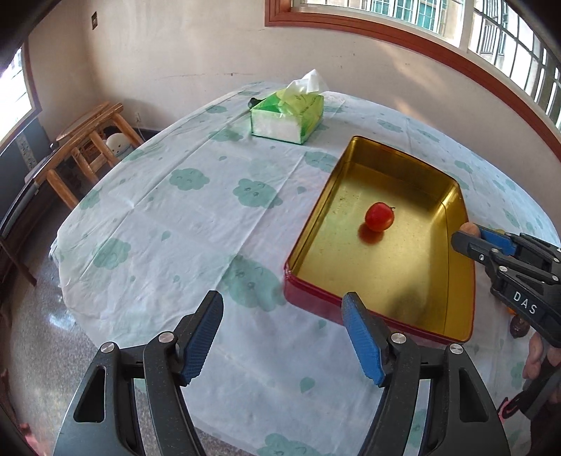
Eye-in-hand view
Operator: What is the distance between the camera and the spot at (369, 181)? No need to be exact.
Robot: 28 cm.
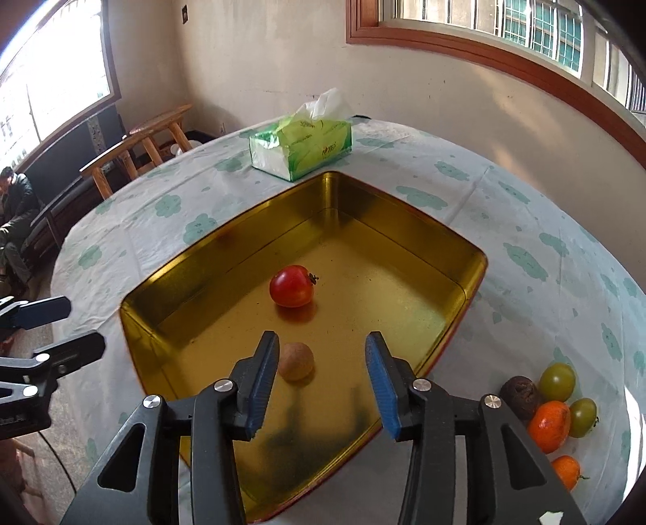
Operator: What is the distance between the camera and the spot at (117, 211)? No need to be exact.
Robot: 31 cm.
